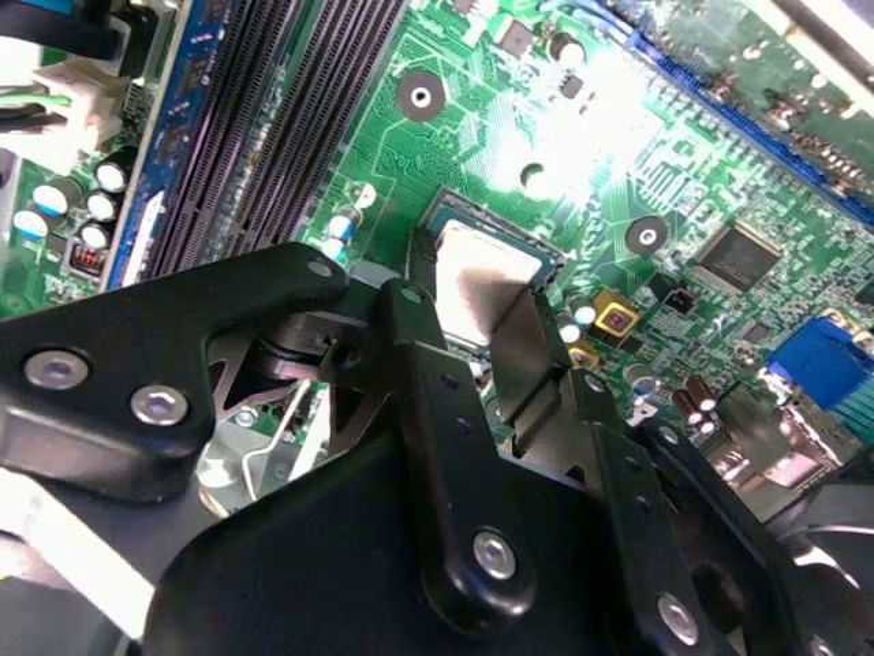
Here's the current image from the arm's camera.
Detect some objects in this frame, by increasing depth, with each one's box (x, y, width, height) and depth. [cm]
1. blue RAM module: [105, 0, 127, 288], 10.4 cm
2. green computer motherboard: [0, 0, 874, 420], 13.6 cm

